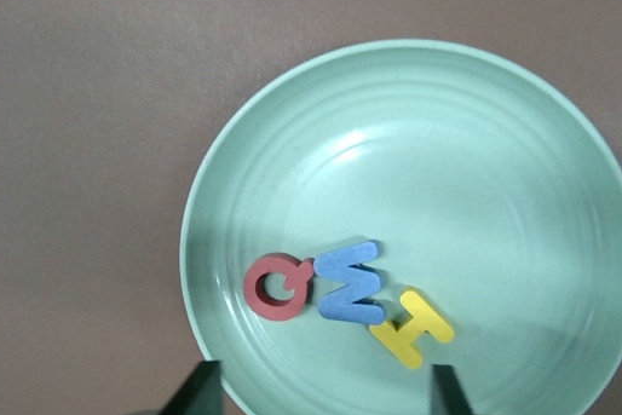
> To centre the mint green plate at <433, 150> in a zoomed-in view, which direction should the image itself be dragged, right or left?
Left.
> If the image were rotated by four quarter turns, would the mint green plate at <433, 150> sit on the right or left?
Right.
